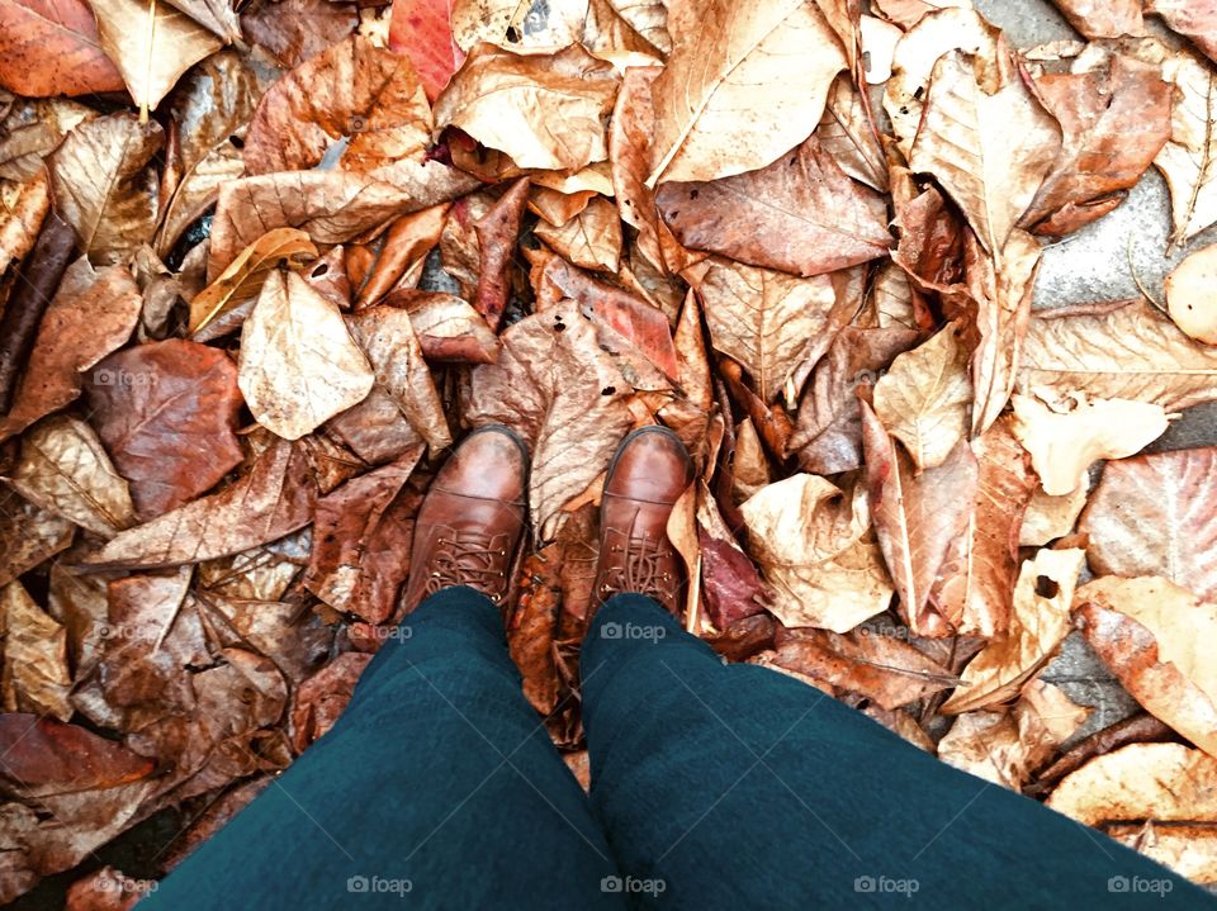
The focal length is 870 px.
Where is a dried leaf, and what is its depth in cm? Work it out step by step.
Pixel: (782, 216)
Edges: (656, 203), (886, 221)
Span in the image = sqrt((886 - 656)^2 + (221 - 203)^2) = 231 px
Actual span ≈ 22.6 cm
Depth = focal length * actual span / span in the image = 870 * 22.6 / 231 = 85.1 cm
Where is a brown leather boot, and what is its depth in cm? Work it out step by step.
Pixel: (642, 517)
Edges: (634, 591), (653, 426)
Span in the image = sqrt((653 - 634)^2 + (591 - 426)^2) = 166 px
Actual span ≈ 17.6 cm
Depth = focal length * actual span / span in the image = 870 * 17.6 / 166 = 92.2 cm
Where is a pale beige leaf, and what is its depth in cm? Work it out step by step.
Pixel: (985, 145)
Edges: (952, 53), (1008, 238)
Span in the image = sqrt((1008 - 952)^2 + (238 - 53)^2) = 193 px
Actual span ≈ 18.4 cm
Depth = focal length * actual span / span in the image = 870 * 18.4 / 193 = 82.9 cm
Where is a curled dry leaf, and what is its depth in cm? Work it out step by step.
Pixel: (554, 404)
Edges: (541, 313), (552, 536)
Span in the image = sqrt((552 - 541)^2 + (536 - 313)^2) = 223 px
Actual span ≈ 23.4 cm
Depth = focal length * actual span / span in the image = 870 * 23.4 / 223 = 91.3 cm
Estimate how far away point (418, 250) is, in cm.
88.6
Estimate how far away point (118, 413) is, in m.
0.86
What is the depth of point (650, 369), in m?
0.89
